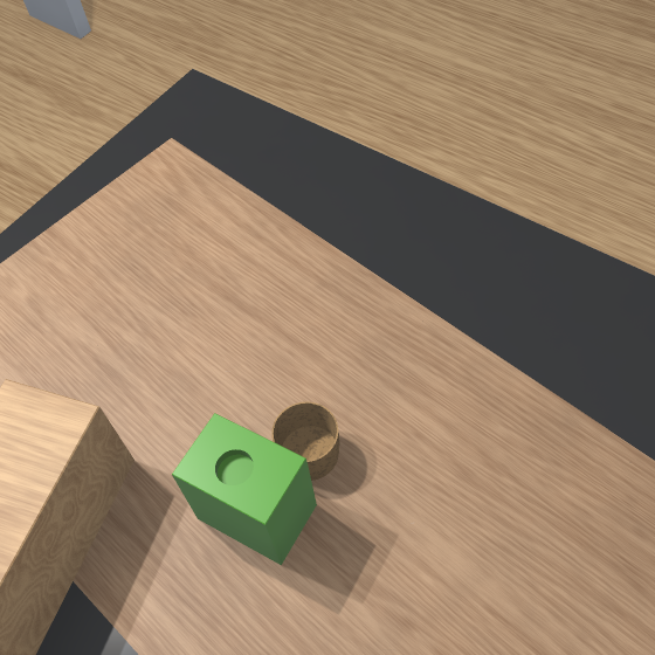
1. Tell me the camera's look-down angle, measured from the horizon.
56°
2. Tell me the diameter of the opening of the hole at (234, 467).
0.9 inches
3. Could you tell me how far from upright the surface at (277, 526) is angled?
0°
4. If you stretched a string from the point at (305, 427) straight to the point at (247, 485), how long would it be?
4.2 inches
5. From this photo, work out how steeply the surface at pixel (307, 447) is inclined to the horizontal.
0°
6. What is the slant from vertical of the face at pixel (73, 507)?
0°
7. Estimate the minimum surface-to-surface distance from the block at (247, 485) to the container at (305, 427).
0.3 inches
